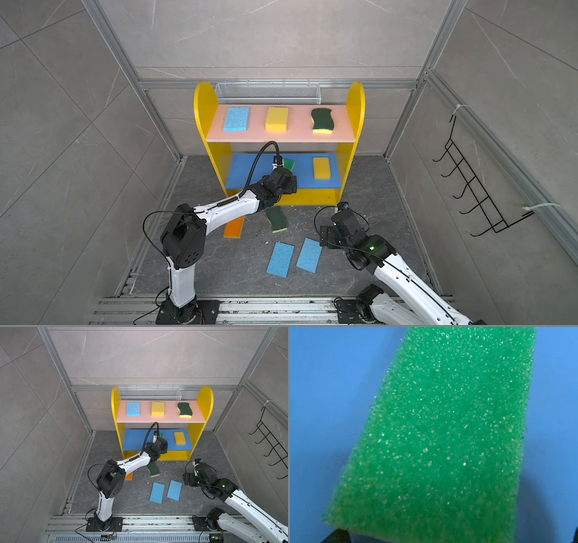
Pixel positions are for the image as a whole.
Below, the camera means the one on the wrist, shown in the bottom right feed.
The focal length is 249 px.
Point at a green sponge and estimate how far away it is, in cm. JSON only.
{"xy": [442, 430], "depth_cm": 10.8}
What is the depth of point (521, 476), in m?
0.118
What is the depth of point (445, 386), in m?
0.119
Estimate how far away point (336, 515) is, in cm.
9.0
